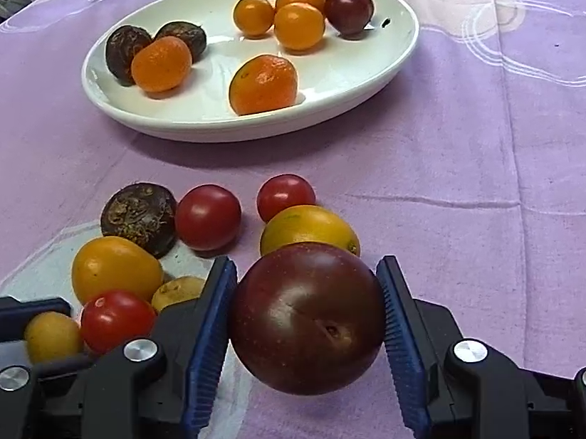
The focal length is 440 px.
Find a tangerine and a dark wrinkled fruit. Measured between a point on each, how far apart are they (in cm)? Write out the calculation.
Tangerine: at (263, 85), depth ~ 24.5 cm
Dark wrinkled fruit: at (140, 213), depth ~ 20.2 cm
Gap in the image plane ~ 8.8 cm
Depth gap = 24.5 - 20.2 = 4.3 cm
Total distance = sqrt(gap in the image plane**2 + depth gap**2) = sqrt(8.8**2 + 4.3**2) = 9.8 cm
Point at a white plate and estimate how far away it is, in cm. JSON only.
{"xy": [342, 72], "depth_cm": 30.8}
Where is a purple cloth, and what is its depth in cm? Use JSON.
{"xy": [567, 171], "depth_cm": 21.8}
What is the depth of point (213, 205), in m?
0.195
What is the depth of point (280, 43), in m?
0.349
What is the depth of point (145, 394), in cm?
6.8
